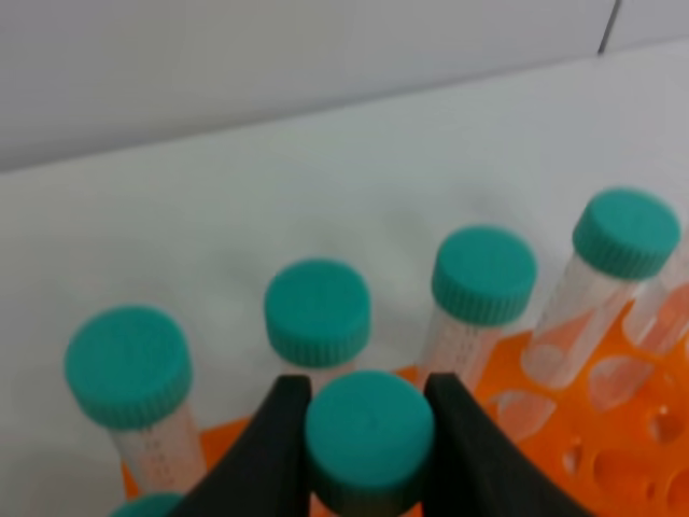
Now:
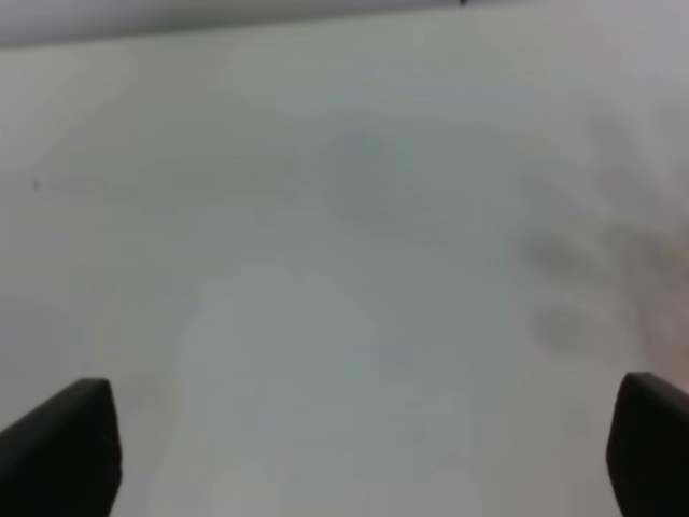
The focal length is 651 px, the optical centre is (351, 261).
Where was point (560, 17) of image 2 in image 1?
out of view
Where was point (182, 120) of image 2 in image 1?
out of view
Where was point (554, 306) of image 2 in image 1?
out of view
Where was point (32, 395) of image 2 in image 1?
out of view
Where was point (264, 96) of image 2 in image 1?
out of view
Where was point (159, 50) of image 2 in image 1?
out of view
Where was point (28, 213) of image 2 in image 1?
out of view
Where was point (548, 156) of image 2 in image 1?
out of view
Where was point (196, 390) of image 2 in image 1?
out of view
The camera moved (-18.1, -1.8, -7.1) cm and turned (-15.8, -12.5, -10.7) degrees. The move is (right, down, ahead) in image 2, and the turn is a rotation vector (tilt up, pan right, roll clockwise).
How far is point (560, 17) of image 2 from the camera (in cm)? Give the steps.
Match in image 1: out of view, so can't triangulate
Depth ~ 30.9 cm
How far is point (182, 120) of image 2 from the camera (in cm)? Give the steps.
Match in image 1: out of view, so can't triangulate
Depth ~ 29.7 cm
